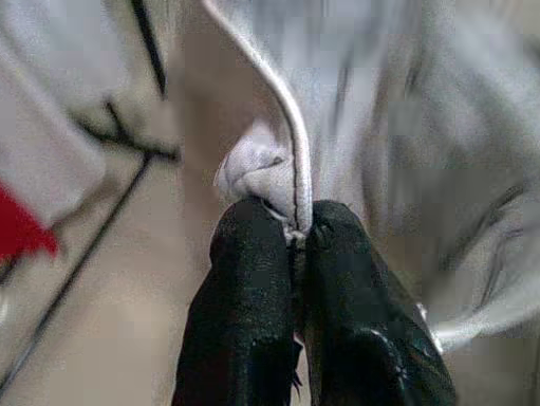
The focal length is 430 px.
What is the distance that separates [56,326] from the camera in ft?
2.667

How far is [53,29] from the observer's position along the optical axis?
59.4 cm

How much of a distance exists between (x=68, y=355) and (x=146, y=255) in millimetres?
228

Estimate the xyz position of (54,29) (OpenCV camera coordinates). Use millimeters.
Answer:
(-311, -251, 594)

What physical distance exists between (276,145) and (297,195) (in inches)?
0.55

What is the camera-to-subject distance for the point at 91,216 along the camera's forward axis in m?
0.898

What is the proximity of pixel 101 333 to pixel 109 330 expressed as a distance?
1.5 cm

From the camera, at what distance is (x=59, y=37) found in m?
0.606

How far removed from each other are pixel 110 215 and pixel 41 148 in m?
0.310

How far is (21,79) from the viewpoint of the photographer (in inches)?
20.04

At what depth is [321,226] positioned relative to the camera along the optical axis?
3.07 inches

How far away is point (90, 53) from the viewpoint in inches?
25.34

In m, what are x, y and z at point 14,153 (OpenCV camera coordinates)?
(-0.365, -0.070, 0.593)

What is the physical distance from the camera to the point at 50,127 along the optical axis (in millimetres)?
579

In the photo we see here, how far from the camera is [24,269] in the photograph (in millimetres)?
862

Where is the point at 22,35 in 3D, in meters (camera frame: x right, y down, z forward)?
(-0.350, -0.237, 0.581)

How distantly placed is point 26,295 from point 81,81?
453 millimetres

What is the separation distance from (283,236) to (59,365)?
2.822ft

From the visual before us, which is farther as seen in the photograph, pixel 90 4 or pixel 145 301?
pixel 145 301
